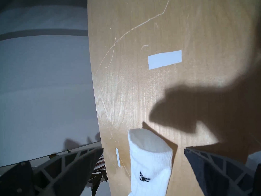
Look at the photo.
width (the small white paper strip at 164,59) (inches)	0.5
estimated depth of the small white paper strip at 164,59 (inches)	4.7
